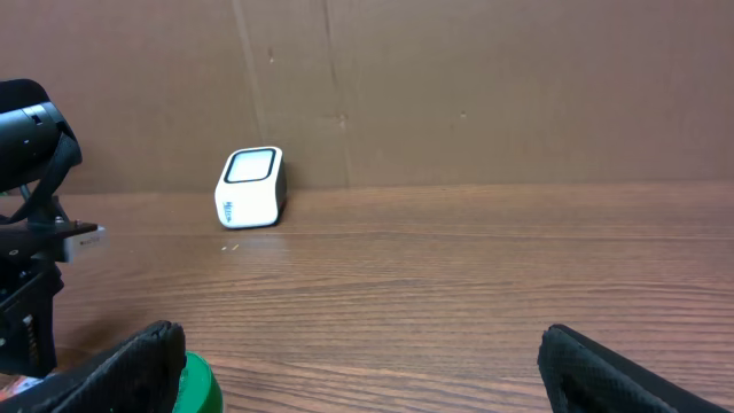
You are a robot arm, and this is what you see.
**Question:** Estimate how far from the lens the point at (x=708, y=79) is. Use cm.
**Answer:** 48.0 centimetres.

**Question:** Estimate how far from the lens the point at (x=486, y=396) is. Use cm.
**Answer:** 27.3 centimetres.

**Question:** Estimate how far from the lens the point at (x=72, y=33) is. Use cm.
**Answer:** 63.9 centimetres.

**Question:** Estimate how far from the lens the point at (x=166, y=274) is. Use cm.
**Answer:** 46.5 centimetres.

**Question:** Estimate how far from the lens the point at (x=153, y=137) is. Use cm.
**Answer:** 70.0 centimetres.

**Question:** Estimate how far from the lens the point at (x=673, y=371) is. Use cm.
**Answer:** 27.5 centimetres.

